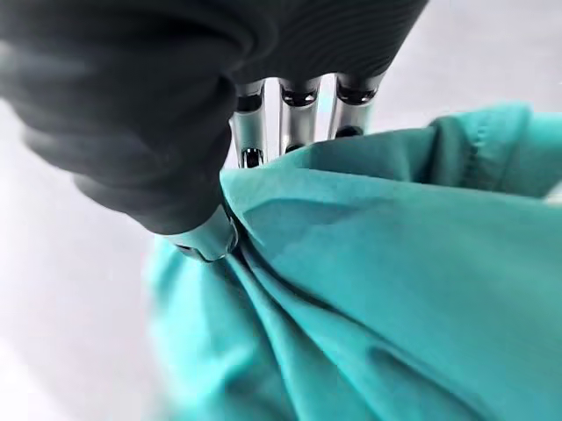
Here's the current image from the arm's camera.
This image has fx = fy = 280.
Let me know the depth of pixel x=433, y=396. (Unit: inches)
About 3.7 in.
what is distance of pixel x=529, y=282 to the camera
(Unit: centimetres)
Roughly 8.6 cm.
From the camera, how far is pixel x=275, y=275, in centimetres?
10.5 cm, roughly.
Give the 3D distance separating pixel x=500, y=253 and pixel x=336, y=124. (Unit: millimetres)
Around 77 mm.
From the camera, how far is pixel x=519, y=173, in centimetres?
12.7 cm.
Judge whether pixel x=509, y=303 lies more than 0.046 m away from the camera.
yes
